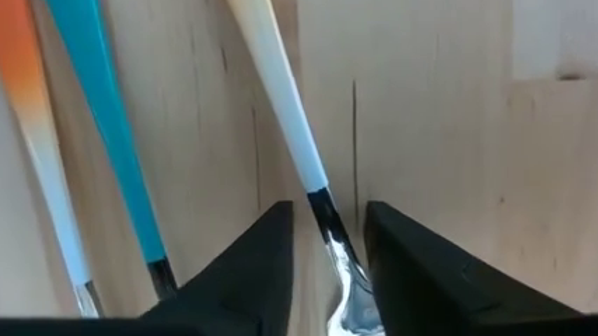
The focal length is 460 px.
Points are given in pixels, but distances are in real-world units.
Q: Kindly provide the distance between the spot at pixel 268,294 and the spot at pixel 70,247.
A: 75 mm
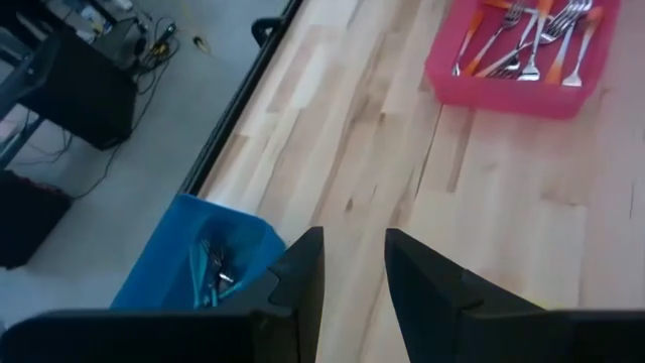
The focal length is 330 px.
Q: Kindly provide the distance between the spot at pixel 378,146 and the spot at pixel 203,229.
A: 295 mm
